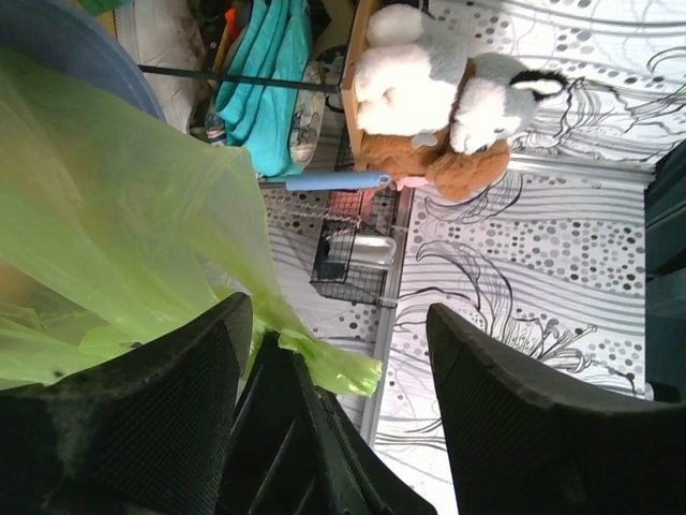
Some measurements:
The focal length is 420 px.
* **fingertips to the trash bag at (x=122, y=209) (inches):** 4.0
